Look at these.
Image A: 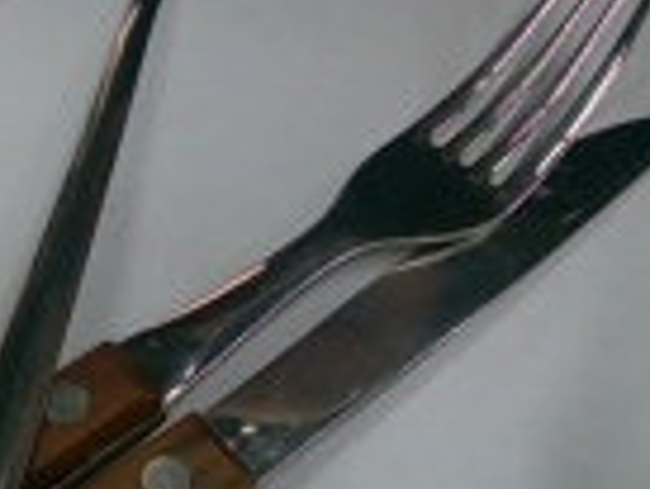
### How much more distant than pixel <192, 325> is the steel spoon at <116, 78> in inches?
Roughly 1 inch

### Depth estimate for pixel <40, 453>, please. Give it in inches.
Roughly 5 inches

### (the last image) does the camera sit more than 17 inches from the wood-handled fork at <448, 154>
No

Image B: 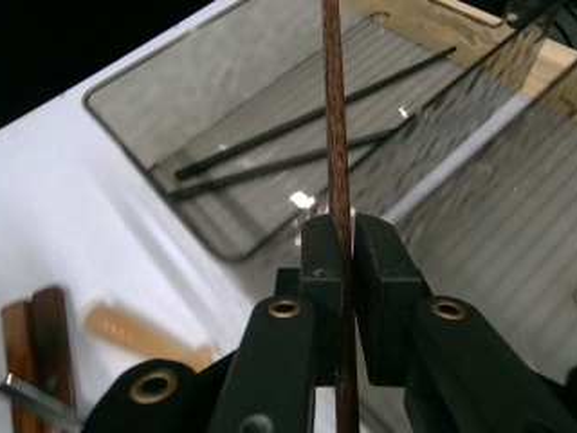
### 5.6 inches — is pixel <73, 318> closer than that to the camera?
No

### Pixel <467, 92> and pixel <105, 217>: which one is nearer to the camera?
Pixel <467, 92>

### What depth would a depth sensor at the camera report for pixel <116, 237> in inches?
Roughly 11 inches

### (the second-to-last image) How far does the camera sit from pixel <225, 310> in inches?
Roughly 6 inches

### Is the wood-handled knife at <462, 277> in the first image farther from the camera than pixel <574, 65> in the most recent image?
No

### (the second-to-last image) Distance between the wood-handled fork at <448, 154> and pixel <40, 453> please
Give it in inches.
Roughly 3 inches

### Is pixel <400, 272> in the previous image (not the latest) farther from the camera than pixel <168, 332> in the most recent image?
No

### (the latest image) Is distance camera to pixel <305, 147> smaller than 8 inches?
No

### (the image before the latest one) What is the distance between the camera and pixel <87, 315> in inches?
Roughly 6 inches

